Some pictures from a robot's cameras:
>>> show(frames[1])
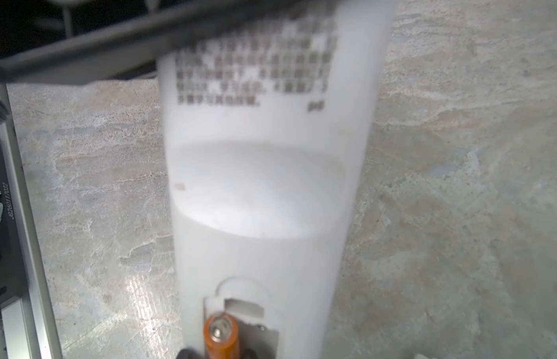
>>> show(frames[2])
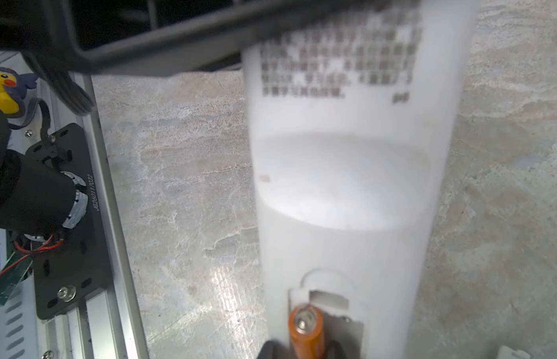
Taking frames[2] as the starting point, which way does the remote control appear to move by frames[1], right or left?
left
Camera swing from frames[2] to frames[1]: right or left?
right
